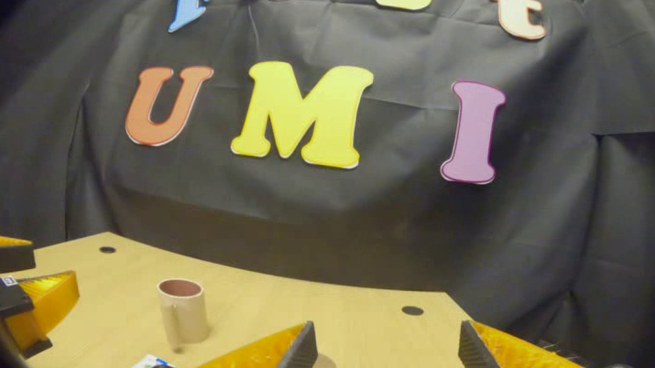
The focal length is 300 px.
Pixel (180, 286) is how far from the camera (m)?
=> 0.429 m.
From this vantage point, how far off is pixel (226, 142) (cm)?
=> 80.1 cm.
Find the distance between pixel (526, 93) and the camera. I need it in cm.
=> 64.4 cm.
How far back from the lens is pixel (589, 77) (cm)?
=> 58.3 cm.
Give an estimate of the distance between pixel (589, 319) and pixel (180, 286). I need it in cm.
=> 95.4 cm.
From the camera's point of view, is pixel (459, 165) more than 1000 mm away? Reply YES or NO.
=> NO.
